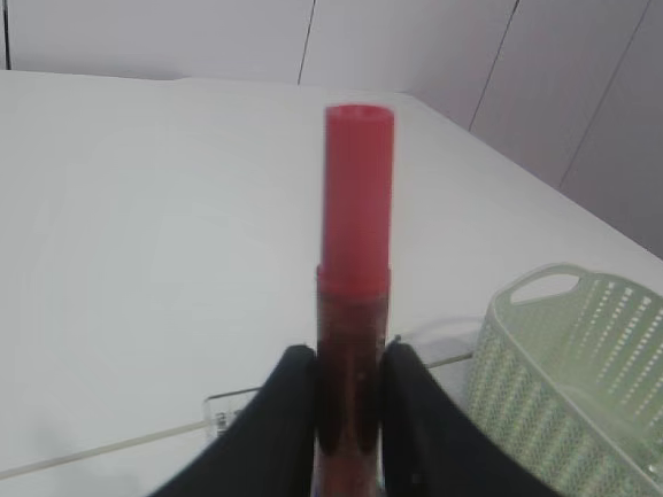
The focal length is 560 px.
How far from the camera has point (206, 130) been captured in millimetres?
664

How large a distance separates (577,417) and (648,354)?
156 mm

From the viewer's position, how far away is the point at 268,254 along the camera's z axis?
1.580ft

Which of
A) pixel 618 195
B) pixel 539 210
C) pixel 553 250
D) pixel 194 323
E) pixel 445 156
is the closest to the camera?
pixel 194 323

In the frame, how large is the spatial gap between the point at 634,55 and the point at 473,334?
3.151 ft

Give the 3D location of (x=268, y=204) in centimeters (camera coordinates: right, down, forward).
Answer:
(-6.2, -4.3, 55.2)

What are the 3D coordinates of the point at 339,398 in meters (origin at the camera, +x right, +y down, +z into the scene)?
(0.002, 0.029, 0.108)

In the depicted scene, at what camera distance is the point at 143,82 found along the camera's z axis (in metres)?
0.749

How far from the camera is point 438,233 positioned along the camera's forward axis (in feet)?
1.917

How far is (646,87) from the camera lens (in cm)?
112.1

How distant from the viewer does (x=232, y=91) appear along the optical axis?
797 millimetres

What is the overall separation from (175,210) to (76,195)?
8.1 centimetres

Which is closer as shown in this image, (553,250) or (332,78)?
(553,250)

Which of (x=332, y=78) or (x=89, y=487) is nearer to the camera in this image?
(x=89, y=487)

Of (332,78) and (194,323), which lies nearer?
(194,323)

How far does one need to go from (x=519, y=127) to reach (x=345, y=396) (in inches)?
45.56

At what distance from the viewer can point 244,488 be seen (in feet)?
0.231

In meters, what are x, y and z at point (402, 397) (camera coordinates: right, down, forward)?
(0.012, 0.025, 0.095)

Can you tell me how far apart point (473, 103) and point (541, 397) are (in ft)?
2.890

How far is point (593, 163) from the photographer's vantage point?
48.84 inches

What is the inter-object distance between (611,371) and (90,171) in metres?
0.466

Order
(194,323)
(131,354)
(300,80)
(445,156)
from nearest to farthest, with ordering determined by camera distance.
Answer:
(131,354)
(194,323)
(445,156)
(300,80)

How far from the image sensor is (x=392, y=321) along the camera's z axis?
1.455 feet
